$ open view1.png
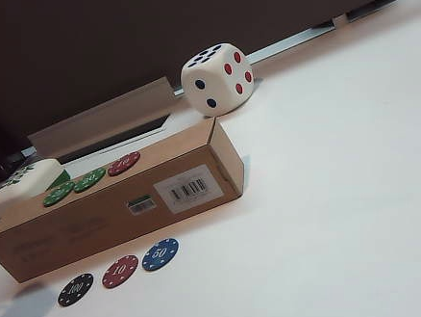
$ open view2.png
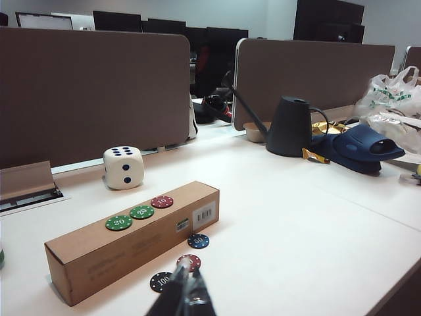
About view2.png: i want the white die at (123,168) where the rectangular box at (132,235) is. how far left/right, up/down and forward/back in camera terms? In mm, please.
88 millimeters right, 92 millimeters down and 243 millimeters back.
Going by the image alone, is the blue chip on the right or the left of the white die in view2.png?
Right.
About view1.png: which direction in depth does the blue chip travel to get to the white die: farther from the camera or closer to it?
Farther.
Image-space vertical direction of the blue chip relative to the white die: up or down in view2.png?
Down.
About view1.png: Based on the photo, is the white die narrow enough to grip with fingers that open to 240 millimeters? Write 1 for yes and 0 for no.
1
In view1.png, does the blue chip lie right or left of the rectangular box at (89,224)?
Right.
